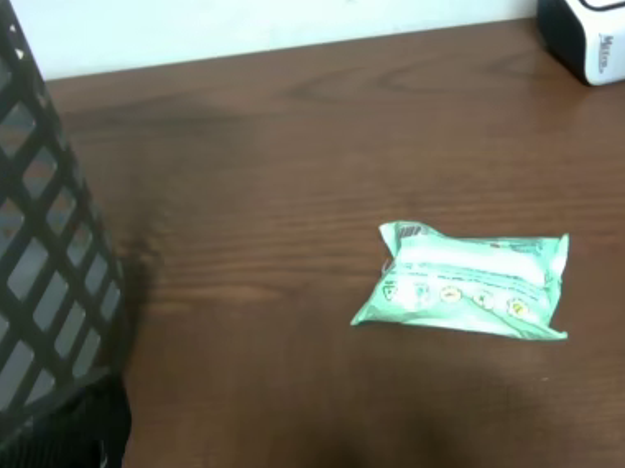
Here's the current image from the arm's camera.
Q: distance between the spot at pixel (541,188) and the spot at pixel (413,412), in metres?
=> Approximately 0.200 metres.
Q: distance between the spot at pixel (583,206) and the spot at pixel (9,30), in metres?
=> Approximately 0.346 metres.
Q: distance between the spot at pixel (319,63) and the spot at pixel (275,419), in metres?
=> Approximately 0.387 metres.
what is distance of the spot at pixel (9,30) to the camera
(in metres)
=> Depth: 0.218 metres.
How much distance separates the camera from the spot at pixel (275,419), in metres?
=> Its depth is about 0.298 metres.
